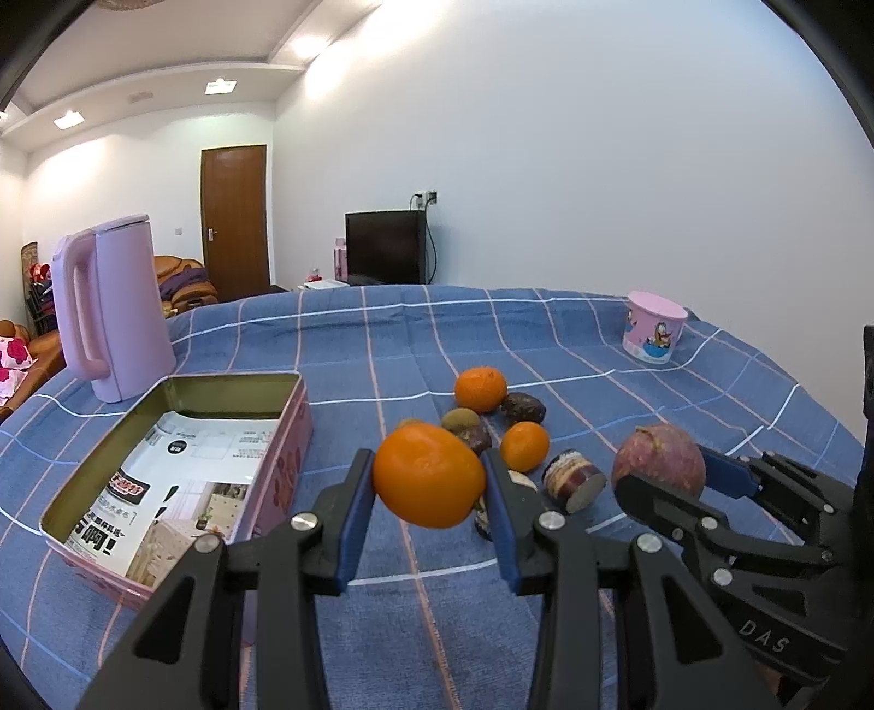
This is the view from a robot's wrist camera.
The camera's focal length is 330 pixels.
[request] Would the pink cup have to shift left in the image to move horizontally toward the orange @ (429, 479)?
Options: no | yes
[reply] yes
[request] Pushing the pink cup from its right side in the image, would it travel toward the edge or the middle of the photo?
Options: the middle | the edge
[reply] the middle
